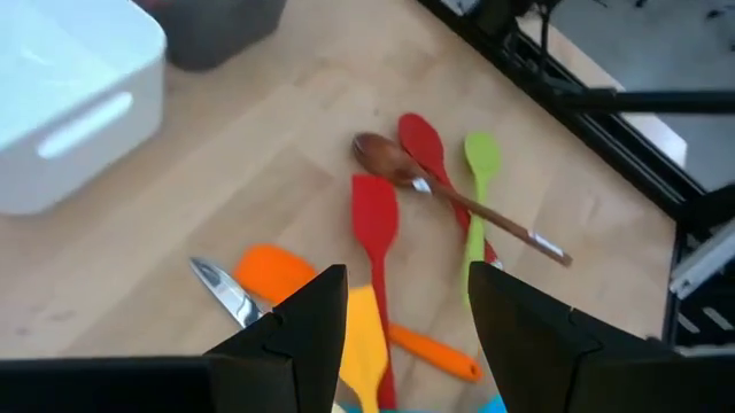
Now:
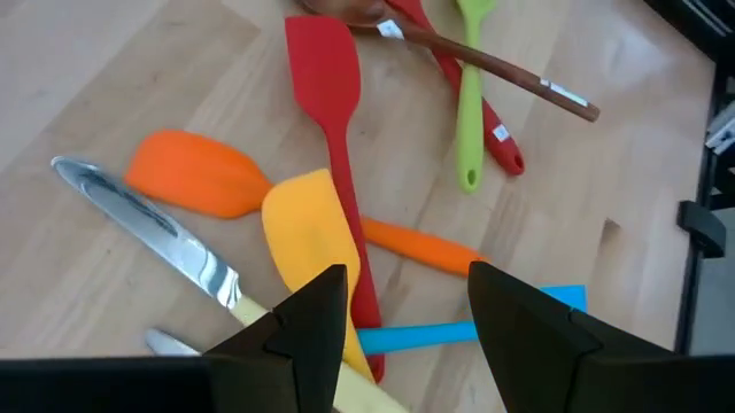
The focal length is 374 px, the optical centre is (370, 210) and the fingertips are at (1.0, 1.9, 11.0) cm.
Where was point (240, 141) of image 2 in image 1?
[311, 256]
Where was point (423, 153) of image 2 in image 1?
[437, 276]
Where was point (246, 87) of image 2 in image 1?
[319, 217]
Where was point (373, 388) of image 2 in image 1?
out of view
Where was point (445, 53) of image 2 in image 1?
[459, 205]
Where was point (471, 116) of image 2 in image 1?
[475, 253]
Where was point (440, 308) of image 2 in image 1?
[441, 403]
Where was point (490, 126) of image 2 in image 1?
[490, 260]
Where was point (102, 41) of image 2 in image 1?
[231, 180]
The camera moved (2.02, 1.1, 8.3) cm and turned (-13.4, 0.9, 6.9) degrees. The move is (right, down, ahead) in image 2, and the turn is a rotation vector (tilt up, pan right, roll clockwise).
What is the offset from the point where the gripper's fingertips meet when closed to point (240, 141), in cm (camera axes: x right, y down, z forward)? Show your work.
Same point in image 1: (311, 256)
Lens distortion: small
Corrected for the turn = (311, 256) rotated by (13.4, -0.9, -6.9) degrees = (306, 175)
Disparity in x = 306 - 240 = 66 px
Pixels from centre = 306 - 370 = -64 px
Depth = (focal length × move right - pixels from centre × move ahead) / disparity = (374 × 2.02 - (-64) × 8.3) / 66 = (755.48 - (-531.2)) / 66 = 1286.68 / 66 = 19.5 cm
Right of the camera = (x - centre x) × depth / focal length = (240 - 370) × 19.5 / 374 = -6.8 cm
Down from the camera = (y - centre y) × depth / focal length = (141 - 210) × 19.5 / 374 = -3.6 cm
Offset = (right, down, depth) - fingertips = (-6.8, -3.6, 19.5) - (1.0, 1.9, 11.0) = (-7.8, -5.5, 8.5) cm
If I closed now, would that point be between the fingertips? no
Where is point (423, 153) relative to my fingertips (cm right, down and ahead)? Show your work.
Same point in image 1: (437, 276)
Lens distortion: small
Corrected for the turn = (437, 276) rotated by (13.4, -0.9, -6.9) degrees = (432, 180)
Disparity in y = 180 - 153 = 27 px
Pixels from centre = 180 - 210 = -30 px
Depth = (focal length × move down - pixels from centre × move ahead) / disparity = (374 × 1.1 - (-30) × 8.3) / 27 = (411.4 - (-249)) / 27 = 660.4 / 27 = 24.5 cm
Right of the camera = (x - centre x) × depth / focal length = (423 - 370) × 24.5 / 374 = 3.5 cm
Down from the camera = (y - centre y) × depth / focal length = (153 - 210) × 24.5 / 374 = -3.7 cm
Offset = (right, down, depth) - fingertips = (3.5, -3.7, 24.5) - (1.0, 1.9, 11.0) = (2.5, -5.6, 13.5) cm
If I closed now, would that point be between the fingertips? no
